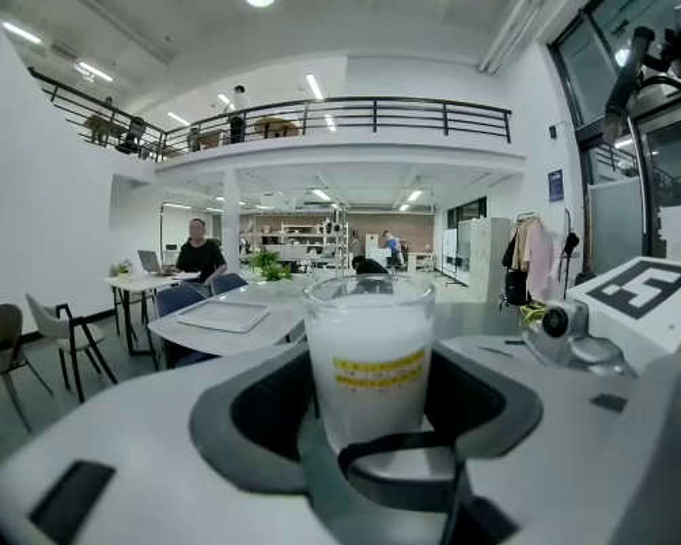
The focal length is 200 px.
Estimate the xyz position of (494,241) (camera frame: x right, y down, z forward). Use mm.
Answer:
(2897, -532, 3211)

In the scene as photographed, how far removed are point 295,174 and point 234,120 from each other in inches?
75.55

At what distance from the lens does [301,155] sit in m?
3.10

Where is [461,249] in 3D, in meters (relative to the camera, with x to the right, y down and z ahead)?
(3.413, -0.598, 5.166)

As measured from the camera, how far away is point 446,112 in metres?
2.69

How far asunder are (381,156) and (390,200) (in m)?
3.01

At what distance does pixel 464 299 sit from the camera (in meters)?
4.02

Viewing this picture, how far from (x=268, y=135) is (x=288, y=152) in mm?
1170

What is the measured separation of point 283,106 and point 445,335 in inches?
188.10

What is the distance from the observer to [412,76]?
8.935 ft

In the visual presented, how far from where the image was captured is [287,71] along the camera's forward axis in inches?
154.22

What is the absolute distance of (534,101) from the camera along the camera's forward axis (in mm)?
1703

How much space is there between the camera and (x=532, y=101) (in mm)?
1763

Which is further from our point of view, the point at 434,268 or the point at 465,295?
the point at 434,268

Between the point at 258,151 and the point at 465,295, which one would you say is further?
the point at 465,295

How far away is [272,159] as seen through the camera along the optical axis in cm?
319.7

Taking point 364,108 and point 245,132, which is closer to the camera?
point 364,108

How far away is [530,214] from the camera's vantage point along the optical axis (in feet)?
7.14

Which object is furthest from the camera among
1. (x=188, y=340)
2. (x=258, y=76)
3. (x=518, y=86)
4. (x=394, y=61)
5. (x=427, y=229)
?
(x=427, y=229)

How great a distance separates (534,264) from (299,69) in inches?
266.26

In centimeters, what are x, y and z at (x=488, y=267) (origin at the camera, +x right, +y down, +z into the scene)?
(281.1, -3.8, 332.4)

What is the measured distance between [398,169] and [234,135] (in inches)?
138.58

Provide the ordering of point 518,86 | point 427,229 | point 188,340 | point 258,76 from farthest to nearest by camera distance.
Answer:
point 427,229 > point 258,76 > point 518,86 > point 188,340
